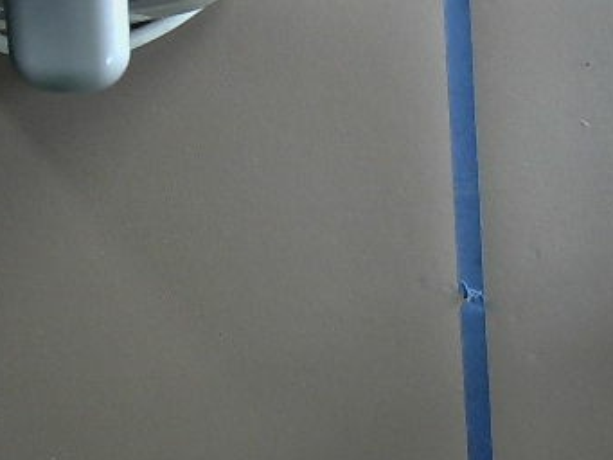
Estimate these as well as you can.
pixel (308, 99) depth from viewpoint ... 32.3 centimeters
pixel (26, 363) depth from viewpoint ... 33.2 centimeters
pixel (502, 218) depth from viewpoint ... 32.8 centimeters
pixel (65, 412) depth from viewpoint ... 33.4 centimeters
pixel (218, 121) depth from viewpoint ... 32.4 centimeters
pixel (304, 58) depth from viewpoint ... 32.1 centimeters
